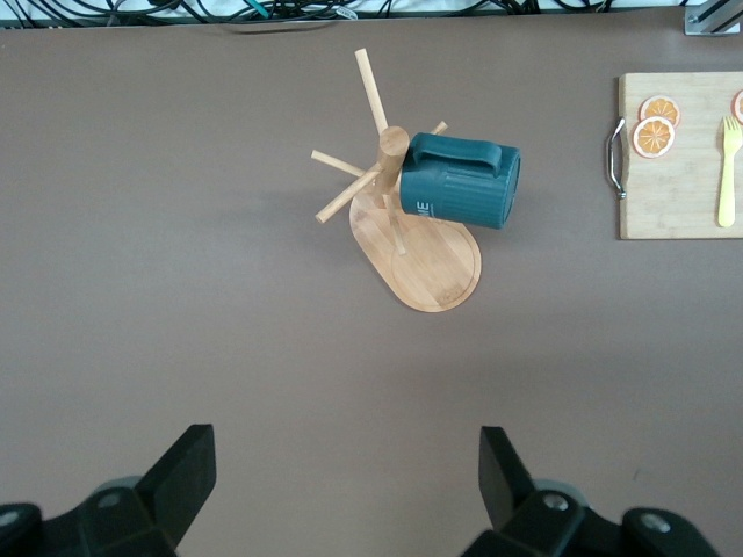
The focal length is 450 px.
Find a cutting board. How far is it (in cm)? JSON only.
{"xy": [671, 188], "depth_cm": 64.5}
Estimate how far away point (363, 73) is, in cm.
37.8
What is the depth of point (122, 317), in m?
0.641
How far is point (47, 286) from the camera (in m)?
0.637
